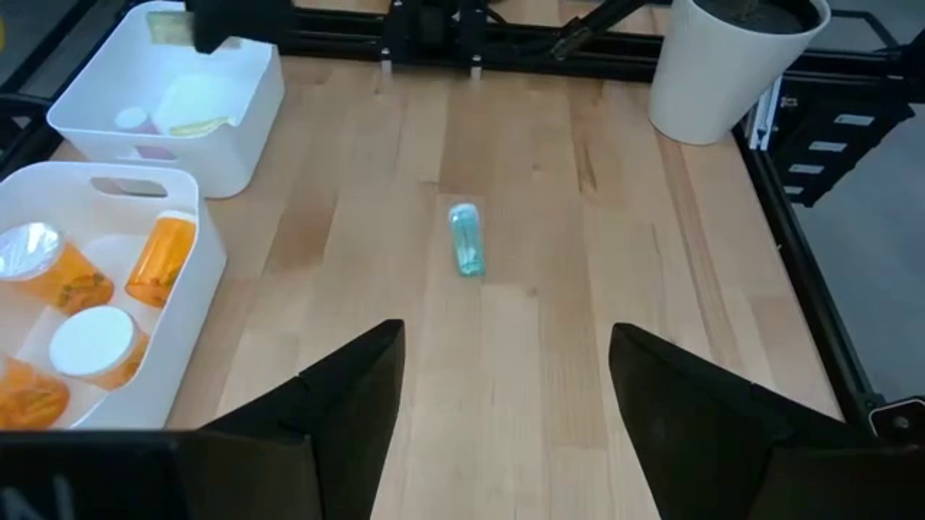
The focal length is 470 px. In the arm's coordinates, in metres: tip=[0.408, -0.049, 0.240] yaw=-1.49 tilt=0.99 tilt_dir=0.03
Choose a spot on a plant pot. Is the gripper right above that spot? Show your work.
Plant pot: pixel (730, 65)
Going straight down, the gripper lands at: (457, 517)
Offset right in the picture ≈ 0.244 m
Offset up in the picture ≈ 0.358 m
Picture right, in the arm's axes = (cos(yaw), sin(yaw)) = (cos(-1.49), sin(-1.49)) = (0.081, -0.997)
Picture up, in the arm's axes = (-sin(yaw), cos(yaw)) = (0.997, 0.081)
Move = offset right * picture right + offset up * picture up = 0.244 * (0.081, -0.997) + 0.358 * (0.997, 0.081) = (0.377, -0.214) m
Goal = tip + move = (0.408, -0.049) + (0.377, -0.214) = (0.785, -0.263) m
Length of the move = sqrt(0.377^2 + (-0.214)^2) = 0.434 m
Lined up (within 0.02 m)? 0.434 >= 0.02, so no
